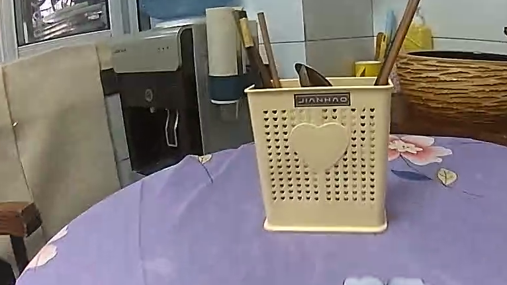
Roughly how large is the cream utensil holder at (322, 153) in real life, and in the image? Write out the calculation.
True span ≈ 13.1 cm
Edge pixels: (256, 153), (386, 155)
Span in the image = √((386 - 256)² + (155 - 153)²) = 130 px
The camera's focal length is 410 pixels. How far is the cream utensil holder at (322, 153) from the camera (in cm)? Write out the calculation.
Distance = focal length · true span / span in the image = 410 · 13.1 / 130 = 41.3 cm
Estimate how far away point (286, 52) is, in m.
1.06
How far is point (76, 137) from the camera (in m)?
1.03
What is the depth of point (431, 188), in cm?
52.3
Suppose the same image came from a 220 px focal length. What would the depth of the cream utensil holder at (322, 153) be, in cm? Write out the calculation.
Distance = focal length · true span / span in the image = 220 · 13.1 / 130 = 22.2 cm
